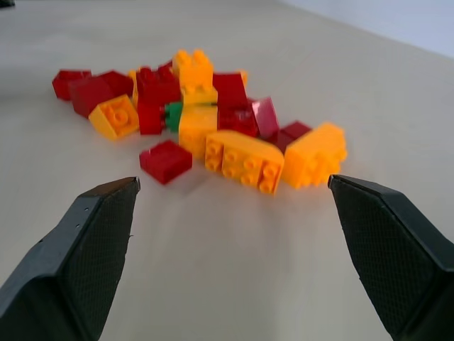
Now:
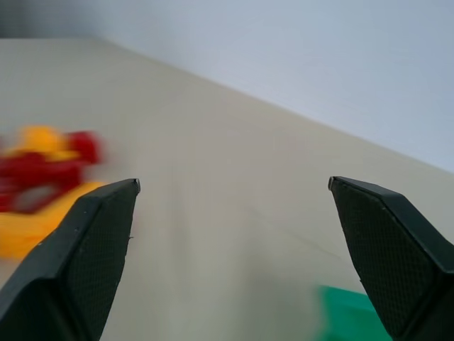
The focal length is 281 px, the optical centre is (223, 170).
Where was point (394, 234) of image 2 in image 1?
on the gripper
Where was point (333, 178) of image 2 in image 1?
on the gripper
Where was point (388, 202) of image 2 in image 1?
on the gripper
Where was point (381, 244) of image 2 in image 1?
on the gripper
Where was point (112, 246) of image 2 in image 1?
on the gripper
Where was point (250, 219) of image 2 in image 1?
out of view
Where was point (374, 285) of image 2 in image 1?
on the gripper
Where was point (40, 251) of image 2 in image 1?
on the gripper
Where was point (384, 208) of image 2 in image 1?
on the gripper
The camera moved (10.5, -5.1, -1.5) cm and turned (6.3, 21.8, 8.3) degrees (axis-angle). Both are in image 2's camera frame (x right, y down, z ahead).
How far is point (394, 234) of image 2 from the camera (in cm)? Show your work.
Same point in image 1: it moves with the camera, so can't triangulate
Depth by eye: about 6.6 cm
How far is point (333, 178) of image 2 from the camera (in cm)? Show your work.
Same point in image 1: it moves with the camera, so can't triangulate
Depth by eye: about 10.1 cm
